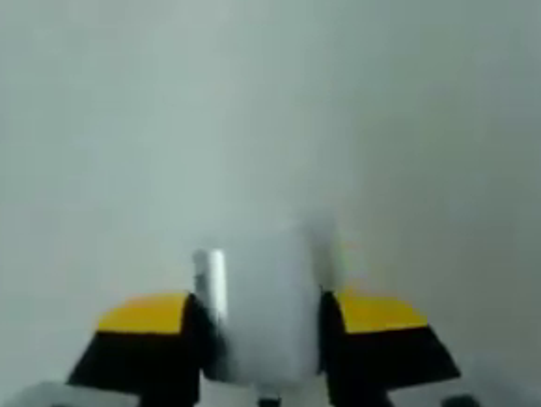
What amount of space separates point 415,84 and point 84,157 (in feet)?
0.49

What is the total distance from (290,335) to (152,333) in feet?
0.11

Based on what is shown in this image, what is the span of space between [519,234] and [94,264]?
0.572 feet

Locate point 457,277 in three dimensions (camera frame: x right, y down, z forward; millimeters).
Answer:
(72, 32, 139)

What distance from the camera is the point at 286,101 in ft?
0.52

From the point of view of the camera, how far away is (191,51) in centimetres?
16.8

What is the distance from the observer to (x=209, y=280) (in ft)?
0.35

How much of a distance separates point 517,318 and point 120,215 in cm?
16.8

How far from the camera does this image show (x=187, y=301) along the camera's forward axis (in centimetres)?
10.8

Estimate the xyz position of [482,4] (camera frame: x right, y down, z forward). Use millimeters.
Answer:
(111, -95, 161)

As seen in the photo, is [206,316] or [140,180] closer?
[206,316]

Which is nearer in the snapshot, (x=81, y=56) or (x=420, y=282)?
(x=420, y=282)

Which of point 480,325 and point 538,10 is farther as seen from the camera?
point 538,10

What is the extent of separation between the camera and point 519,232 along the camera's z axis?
13.9cm

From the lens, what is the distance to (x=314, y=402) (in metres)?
0.13

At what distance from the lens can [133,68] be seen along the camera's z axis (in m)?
0.17

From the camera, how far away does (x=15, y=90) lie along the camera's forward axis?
0.17 m

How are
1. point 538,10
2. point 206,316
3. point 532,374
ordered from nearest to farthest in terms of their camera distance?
1. point 206,316
2. point 532,374
3. point 538,10

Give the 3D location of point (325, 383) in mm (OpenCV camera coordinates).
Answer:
(20, 68, 135)

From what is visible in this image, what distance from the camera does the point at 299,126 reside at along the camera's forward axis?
156 mm

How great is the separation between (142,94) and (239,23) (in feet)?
0.18

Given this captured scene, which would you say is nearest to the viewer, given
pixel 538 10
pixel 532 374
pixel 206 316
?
pixel 206 316

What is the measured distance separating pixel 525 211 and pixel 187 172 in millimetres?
142
